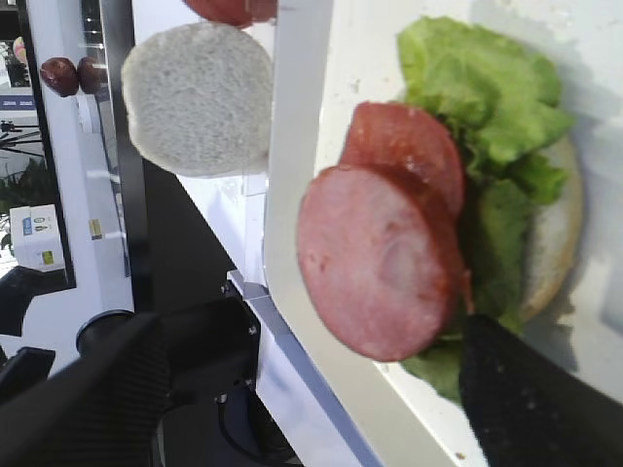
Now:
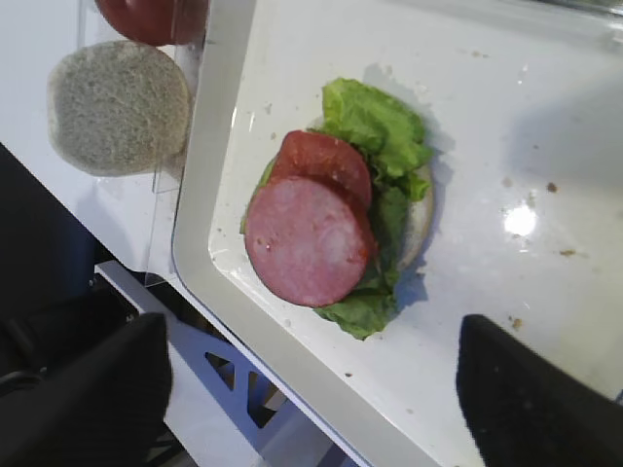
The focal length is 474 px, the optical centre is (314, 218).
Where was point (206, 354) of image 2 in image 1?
hidden
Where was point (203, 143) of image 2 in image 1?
[288, 136]
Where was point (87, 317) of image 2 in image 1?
[211, 324]
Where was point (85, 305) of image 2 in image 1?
[212, 311]
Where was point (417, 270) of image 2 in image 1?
[558, 321]
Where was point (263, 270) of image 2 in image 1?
[317, 298]
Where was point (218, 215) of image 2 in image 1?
hidden
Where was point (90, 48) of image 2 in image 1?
[163, 32]
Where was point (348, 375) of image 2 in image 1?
[460, 456]
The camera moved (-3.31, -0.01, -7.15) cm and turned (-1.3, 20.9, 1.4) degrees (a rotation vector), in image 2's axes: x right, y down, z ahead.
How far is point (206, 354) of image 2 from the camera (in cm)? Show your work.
Match in image 1: hidden, so can't triangulate
Estimated depth ≈ 52.4 cm
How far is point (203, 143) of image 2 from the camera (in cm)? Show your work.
Match in image 1: (288, 136)
Lens distortion: small
With the camera's turn undone = (288, 136) rotated by (1.3, -20.9, -1.4) degrees = (100, 119)
Disparity in x = 100 - 203 = -103 px
Pixels from centre = 100 - 314 = -214 px
Depth = (focal length · move right - pixels from centre · move ahead) / disparity = (474 · (-3.31) - (-214) · (-7.15)) / (-103) = (-1568.94 - 1530.1) / (-103) = -3099.04 / (-103) = 30.1 cm
